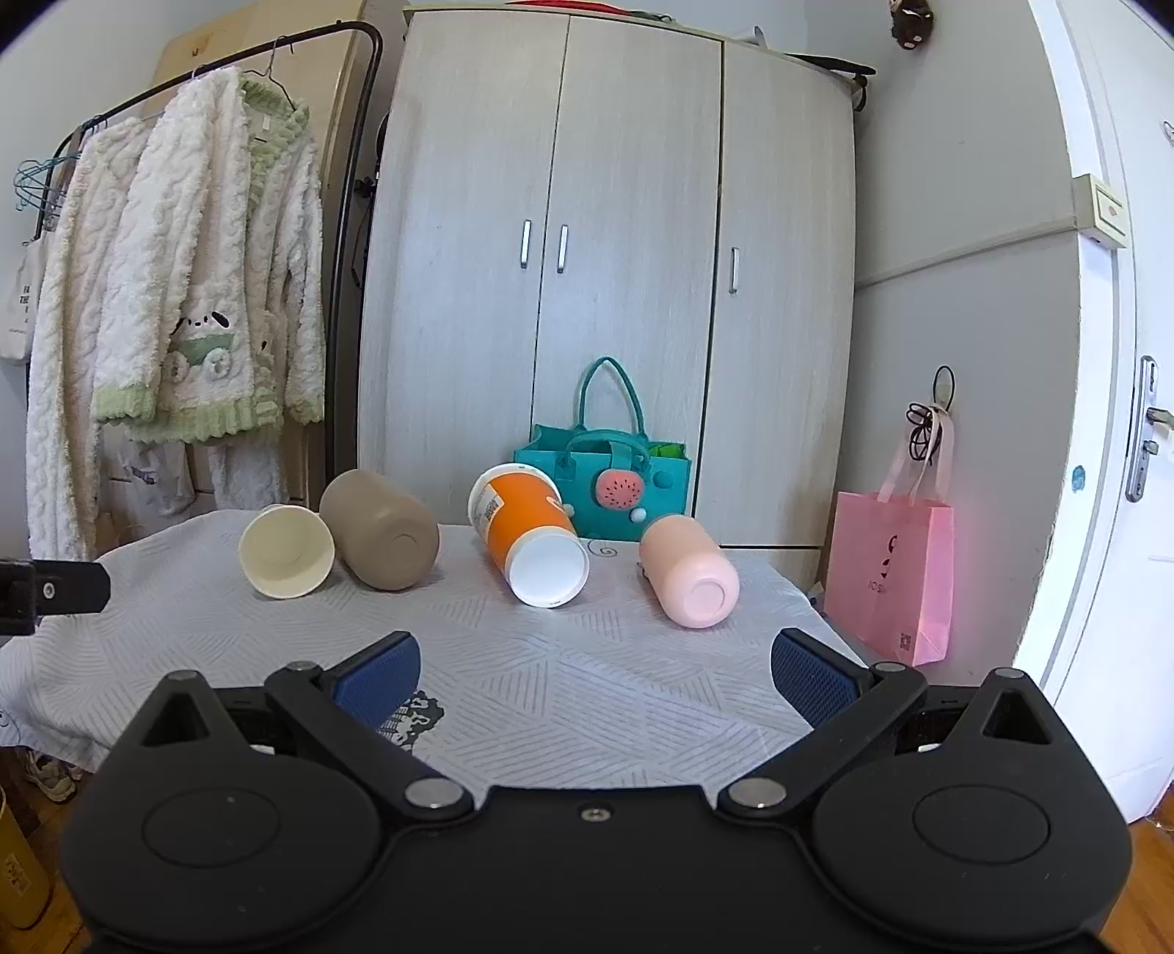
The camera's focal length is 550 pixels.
Which half of the photo would you search to find the part of the pink bag at 891,573, right or left? Right
Suppose the pink cup at 688,571 stays put and the brown cup at 380,529 gets nudged toward it. Seen from the camera, does the brown cup at 380,529 slide left or right? Right
With the camera turned upside down around its lens axis, which side of the brown cup at 380,529 would the pink cup at 688,571 be on, left or right? Left
